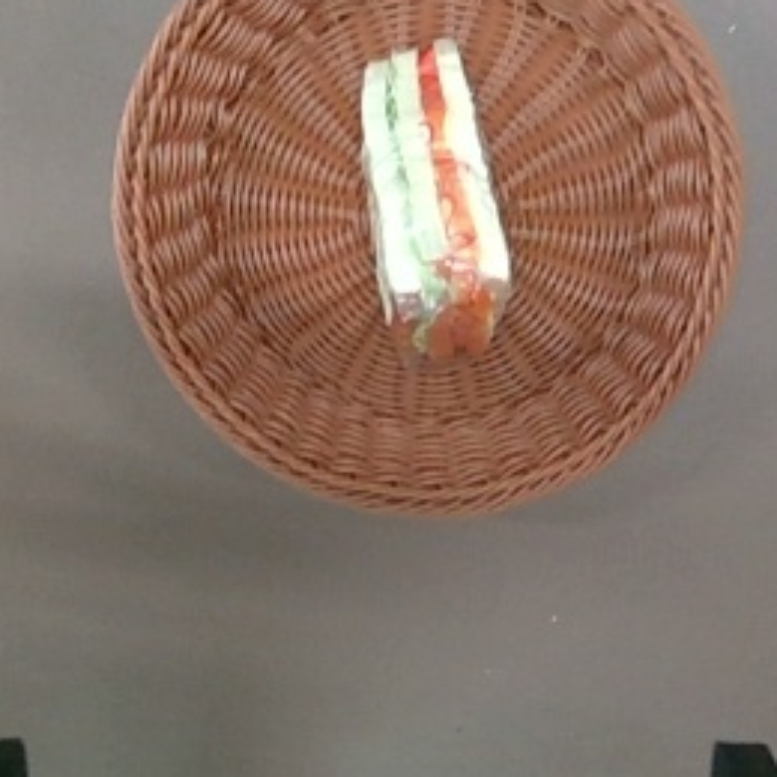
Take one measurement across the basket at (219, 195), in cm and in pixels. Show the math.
Physical size ≈ 29.1 cm
Edges: (112, 198), (742, 198)
Size in pixels = 742 - 112 = 630 px
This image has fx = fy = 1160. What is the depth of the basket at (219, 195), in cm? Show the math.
Distance = focal length · physical size / size in pixels = 1160 · 29.1 / 630 = 53.6 cm
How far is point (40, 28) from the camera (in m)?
0.572
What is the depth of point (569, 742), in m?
0.675
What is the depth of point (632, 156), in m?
0.570
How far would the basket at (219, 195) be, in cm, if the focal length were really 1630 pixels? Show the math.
Distance = focal length · physical size / size in pixels = 1630 · 29.1 / 630 = 75.3 cm
